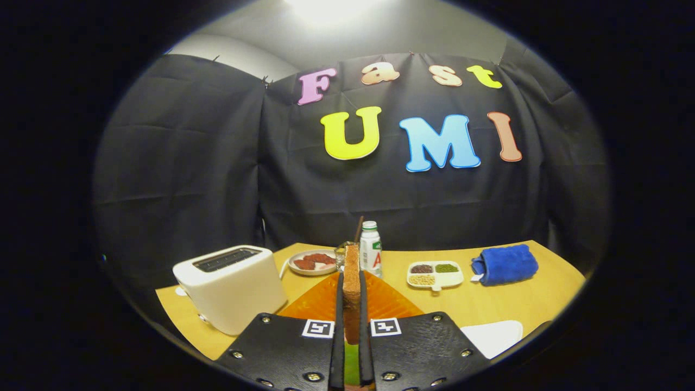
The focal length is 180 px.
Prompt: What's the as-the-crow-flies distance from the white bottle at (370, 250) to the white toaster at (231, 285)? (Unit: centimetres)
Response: Roughly 32.9 centimetres.

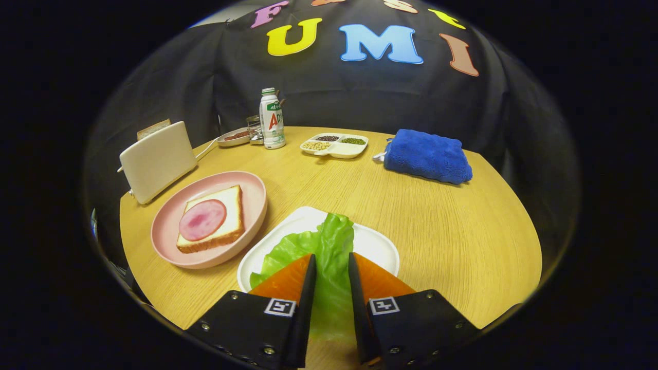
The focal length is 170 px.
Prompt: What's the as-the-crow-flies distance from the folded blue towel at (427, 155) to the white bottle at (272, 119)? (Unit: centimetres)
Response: Roughly 39.4 centimetres.

